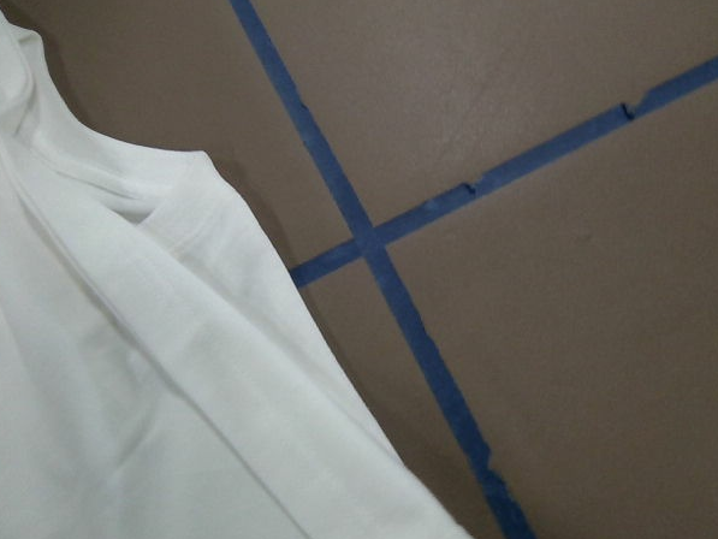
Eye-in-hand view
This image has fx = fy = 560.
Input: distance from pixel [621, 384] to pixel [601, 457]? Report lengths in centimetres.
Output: 2.7 centimetres
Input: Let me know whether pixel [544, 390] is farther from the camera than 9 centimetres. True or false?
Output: True
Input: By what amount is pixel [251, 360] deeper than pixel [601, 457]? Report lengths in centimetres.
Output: 3.1 centimetres
